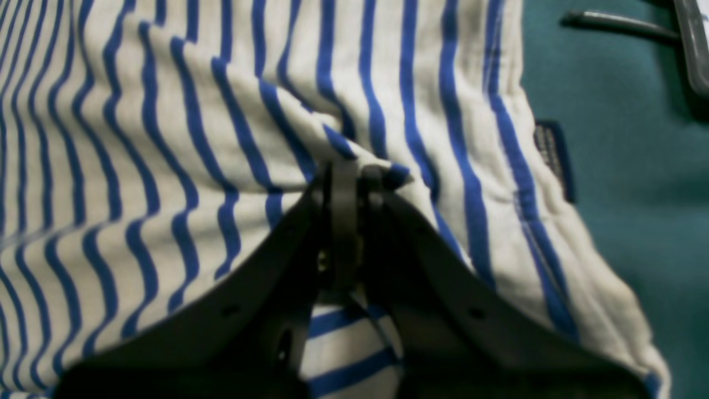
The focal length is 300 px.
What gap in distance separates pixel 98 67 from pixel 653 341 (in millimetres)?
257

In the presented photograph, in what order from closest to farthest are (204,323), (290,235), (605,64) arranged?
(204,323) → (290,235) → (605,64)

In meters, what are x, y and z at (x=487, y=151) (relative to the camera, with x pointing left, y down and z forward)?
(-0.051, -0.019, 0.117)

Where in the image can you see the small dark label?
[553,158]

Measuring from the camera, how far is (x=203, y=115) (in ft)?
0.457

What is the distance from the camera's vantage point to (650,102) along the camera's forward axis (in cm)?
11.1

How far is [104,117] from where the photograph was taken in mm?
143

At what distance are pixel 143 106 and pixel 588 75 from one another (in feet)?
0.624

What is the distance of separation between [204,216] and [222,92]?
5.7cm

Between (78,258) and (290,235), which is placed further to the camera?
(78,258)

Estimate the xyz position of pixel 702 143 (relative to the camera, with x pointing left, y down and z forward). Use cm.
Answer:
(-12.4, -2.0, 10.6)

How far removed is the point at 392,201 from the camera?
0.310 feet

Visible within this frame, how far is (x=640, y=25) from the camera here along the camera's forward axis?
0.115m

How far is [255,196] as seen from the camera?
137 mm

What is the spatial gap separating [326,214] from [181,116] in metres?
0.092

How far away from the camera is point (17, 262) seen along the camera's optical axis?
0.466ft

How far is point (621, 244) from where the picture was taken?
107 millimetres

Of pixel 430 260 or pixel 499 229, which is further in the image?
pixel 499 229
